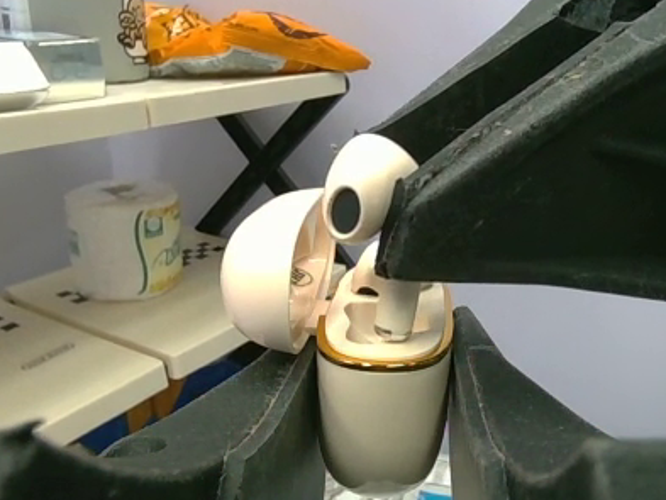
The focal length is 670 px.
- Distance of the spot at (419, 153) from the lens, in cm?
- 11.0cm from the camera.
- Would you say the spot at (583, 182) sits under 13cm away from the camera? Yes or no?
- Yes.
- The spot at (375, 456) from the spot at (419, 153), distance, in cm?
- Roughly 5.0cm in a straight line.
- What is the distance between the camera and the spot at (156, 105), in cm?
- I'd estimate 47.5cm.
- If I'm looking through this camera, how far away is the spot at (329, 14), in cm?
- I'd say 70.3cm.
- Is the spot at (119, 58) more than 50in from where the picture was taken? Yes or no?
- No.
